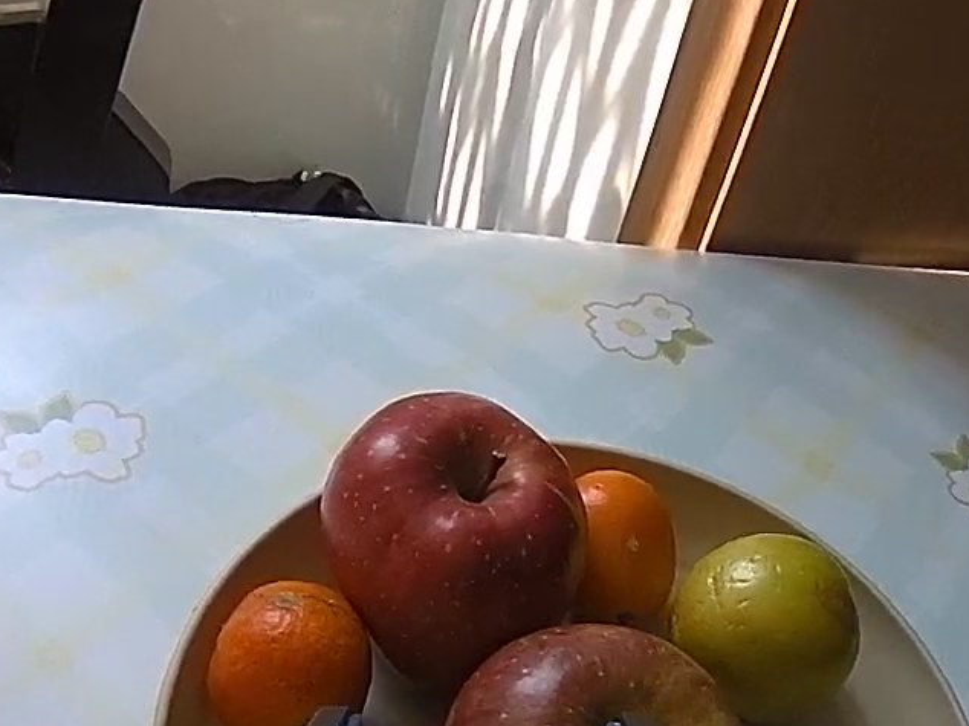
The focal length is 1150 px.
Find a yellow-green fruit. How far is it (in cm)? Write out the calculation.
Position in the image: (766, 607)
Opposite edges: (712, 551), (836, 691)
Size in the image = √((836 − 712)² + (691 − 551)²) = 187 px
Actual size ≈ 4.6 cm
Distance = focal length × actual size / size in the image = 1150 × 4.6 / 187 = 28.3 cm
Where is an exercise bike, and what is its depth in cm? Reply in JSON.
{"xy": [2, 104], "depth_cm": 69.4}
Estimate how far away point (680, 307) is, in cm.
41.5
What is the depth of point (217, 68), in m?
1.00
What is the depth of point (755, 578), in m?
0.27
